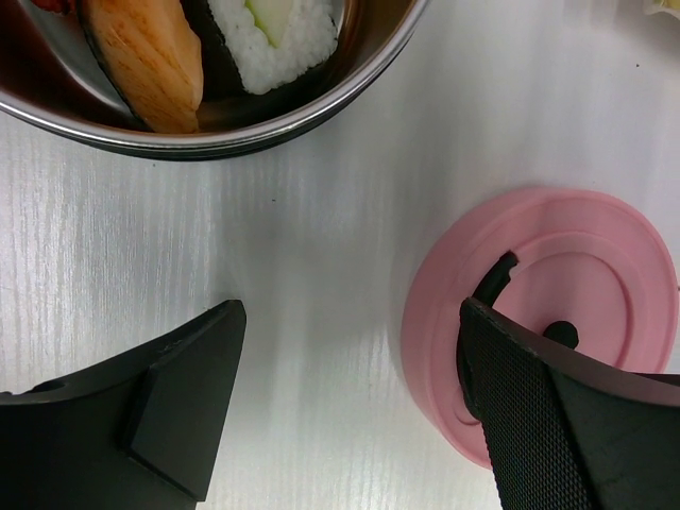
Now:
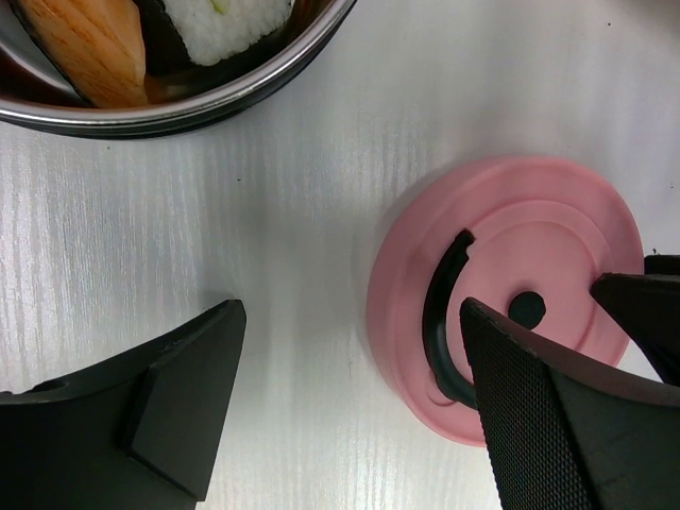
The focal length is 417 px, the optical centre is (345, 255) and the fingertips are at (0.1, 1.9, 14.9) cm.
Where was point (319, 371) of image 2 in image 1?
[331, 380]
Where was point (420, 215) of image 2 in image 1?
[464, 236]
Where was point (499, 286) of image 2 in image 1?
[535, 312]
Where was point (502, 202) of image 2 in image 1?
[544, 230]
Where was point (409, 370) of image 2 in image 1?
[441, 389]
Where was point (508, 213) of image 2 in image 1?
[549, 241]
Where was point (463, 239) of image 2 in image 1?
[506, 262]
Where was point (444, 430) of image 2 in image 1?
[469, 452]
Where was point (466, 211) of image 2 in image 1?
[510, 236]
